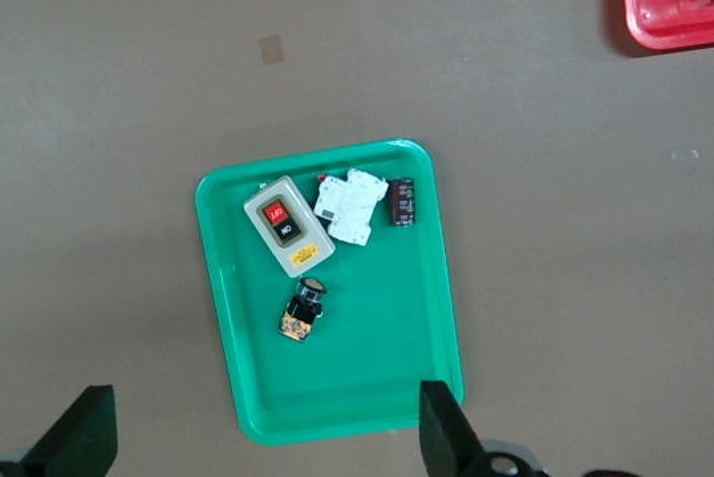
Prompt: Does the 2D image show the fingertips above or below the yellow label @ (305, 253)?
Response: below

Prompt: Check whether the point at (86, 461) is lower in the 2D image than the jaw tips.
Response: yes

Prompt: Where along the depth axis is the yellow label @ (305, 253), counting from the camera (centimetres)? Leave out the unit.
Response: 54.9

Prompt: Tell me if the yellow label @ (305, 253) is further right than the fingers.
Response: yes

